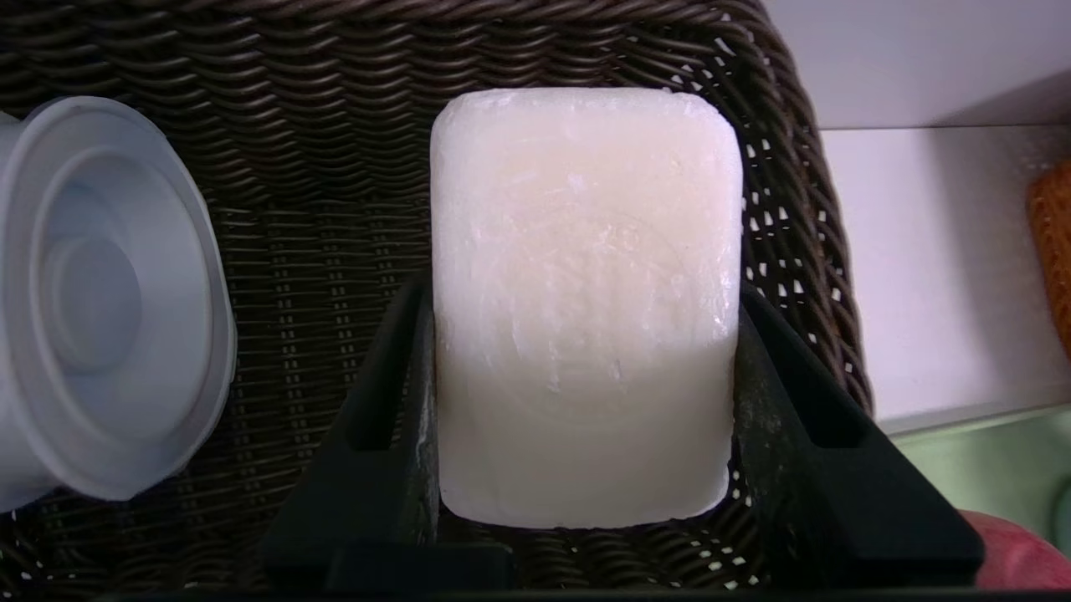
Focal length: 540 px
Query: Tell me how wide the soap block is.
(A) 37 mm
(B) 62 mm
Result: B
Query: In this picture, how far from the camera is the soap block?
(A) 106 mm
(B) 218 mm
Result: A
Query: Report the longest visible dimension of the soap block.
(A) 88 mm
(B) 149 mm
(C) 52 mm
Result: A
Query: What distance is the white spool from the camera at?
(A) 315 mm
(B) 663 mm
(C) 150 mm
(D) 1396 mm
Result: C
